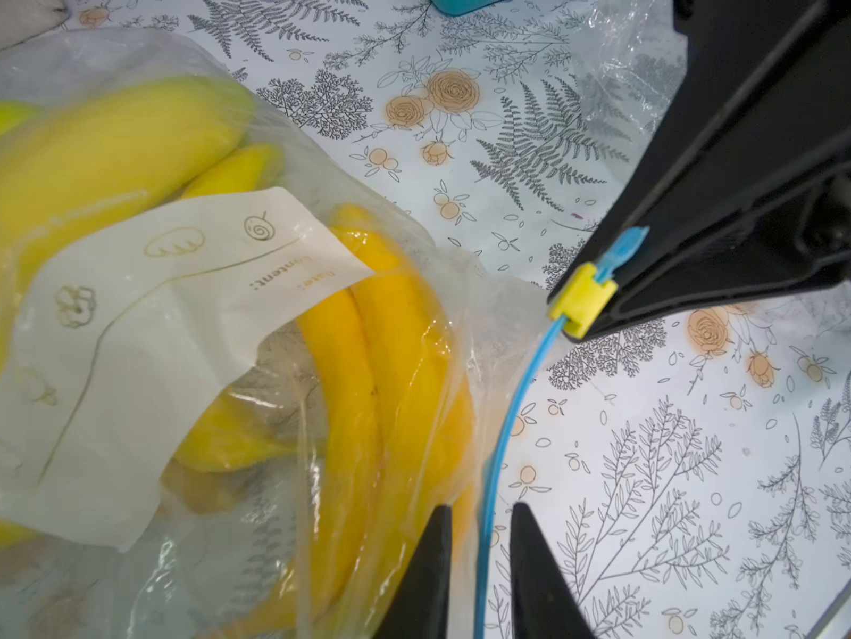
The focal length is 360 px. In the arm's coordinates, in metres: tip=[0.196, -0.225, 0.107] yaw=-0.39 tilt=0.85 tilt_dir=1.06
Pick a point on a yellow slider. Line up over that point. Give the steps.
Yellow slider: pixel (582, 301)
Going straight down, the gripper lands at: (451, 495)
Error right in the picture ≈ 0.019 m
Error up in the picture ≈ 0.045 m
Picture right, in the arm's axes = (cos(yaw), sin(yaw)) = (cos(-0.39), sin(-0.39)) = (0.925, -0.380)
Picture up, in the arm's axes = (-sin(yaw), cos(yaw)) = (0.380, 0.925)
Move = error right × picture right + error up × picture up = 0.019 × (0.925, -0.380) + 0.045 × (0.380, 0.925) = (0.035, 0.034) m
Target = tip + move = (0.196, -0.225) + (0.035, 0.034) = (0.231, -0.191) m
Distance to move = √(0.035² + 0.034²) = 0.049 m
Lined up before the move (within 0.02 m)? 0.049 ≥ 0.02, so no
